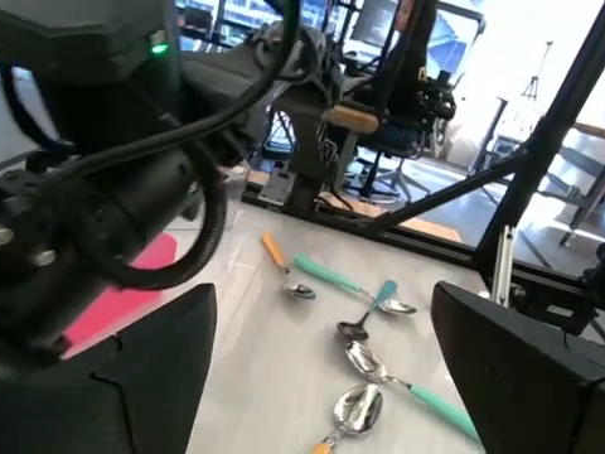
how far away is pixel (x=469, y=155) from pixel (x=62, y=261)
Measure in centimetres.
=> distance from pixel (x=62, y=261) to pixel (x=469, y=155) is roughly 470.2 centimetres
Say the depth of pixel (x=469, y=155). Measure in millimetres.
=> Pixel (x=469, y=155) has a depth from the camera of 4400 millimetres.
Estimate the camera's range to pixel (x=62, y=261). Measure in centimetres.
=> From where the picture was taken, pixel (x=62, y=261) is about 15.0 centimetres away.
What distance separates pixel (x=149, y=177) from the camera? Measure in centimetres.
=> The z-distance from the camera to pixel (x=149, y=177) is 18.0 centimetres.
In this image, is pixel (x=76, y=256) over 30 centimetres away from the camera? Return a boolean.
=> false
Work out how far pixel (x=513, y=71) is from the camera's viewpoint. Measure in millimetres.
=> Along the camera's viewing axis, pixel (x=513, y=71) is 4110 millimetres out.
